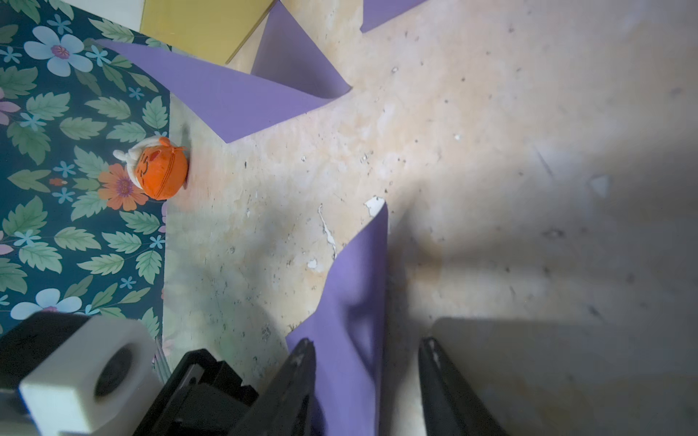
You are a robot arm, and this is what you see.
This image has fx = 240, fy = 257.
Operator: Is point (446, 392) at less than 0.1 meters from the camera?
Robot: yes
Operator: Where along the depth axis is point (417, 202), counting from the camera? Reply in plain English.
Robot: The distance from the camera to point (417, 202) is 10.6 centimeters.
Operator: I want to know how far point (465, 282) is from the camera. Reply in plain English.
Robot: The camera is separated from point (465, 282) by 9.1 centimeters.
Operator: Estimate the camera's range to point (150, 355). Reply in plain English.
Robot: The camera is separated from point (150, 355) by 12.1 centimeters.
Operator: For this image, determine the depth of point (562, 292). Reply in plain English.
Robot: Point (562, 292) sits 7.2 centimeters from the camera.
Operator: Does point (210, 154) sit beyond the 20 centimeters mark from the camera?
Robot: yes
